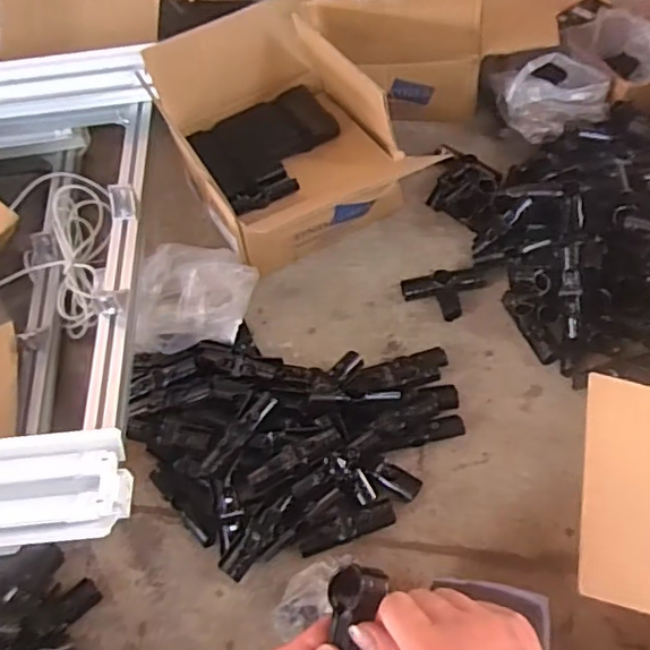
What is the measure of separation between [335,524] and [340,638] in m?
0.427

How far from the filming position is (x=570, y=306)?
0.951 m

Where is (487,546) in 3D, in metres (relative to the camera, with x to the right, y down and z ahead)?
(0.210, 0.286, 0.856)

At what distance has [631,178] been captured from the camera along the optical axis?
984 mm

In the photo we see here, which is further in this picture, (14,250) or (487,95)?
(487,95)

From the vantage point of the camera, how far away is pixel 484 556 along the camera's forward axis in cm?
85.1

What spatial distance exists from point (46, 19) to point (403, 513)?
4.018 ft

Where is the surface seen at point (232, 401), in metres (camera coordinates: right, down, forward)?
(-0.136, 0.112, 0.973)

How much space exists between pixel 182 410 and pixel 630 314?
2.188 ft

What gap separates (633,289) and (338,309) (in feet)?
1.458

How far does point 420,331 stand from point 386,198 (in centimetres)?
24.9

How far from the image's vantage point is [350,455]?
87.3cm

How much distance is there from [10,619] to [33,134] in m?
0.835

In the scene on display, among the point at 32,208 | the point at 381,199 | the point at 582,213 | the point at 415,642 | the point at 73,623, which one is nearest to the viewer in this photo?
the point at 415,642

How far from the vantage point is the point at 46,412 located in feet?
3.323

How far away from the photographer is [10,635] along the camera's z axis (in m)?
0.832

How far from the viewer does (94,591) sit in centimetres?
87.1

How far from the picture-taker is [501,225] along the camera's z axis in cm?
107.5

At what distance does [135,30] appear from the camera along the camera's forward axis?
1.493 metres

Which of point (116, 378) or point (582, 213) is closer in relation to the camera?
point (116, 378)

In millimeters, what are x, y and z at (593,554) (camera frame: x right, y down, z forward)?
(275, 235, 679)

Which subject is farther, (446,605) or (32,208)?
(32,208)

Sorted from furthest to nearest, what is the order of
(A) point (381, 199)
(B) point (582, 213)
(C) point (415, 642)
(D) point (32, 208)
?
(D) point (32, 208)
(A) point (381, 199)
(B) point (582, 213)
(C) point (415, 642)
